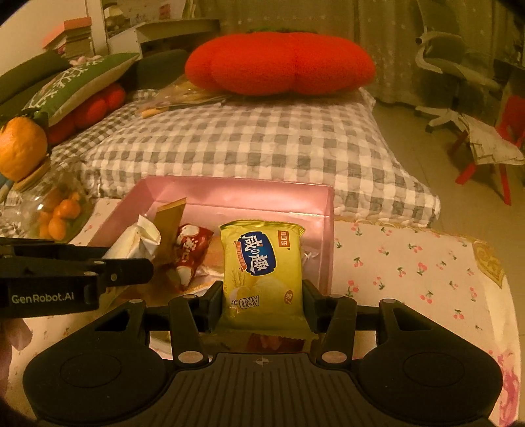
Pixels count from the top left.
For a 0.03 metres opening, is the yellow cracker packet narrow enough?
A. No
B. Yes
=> A. No
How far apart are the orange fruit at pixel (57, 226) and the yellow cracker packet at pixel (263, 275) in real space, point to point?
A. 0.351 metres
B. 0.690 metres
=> A. 0.351 metres
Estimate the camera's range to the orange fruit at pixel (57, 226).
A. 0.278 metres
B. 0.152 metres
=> A. 0.278 metres
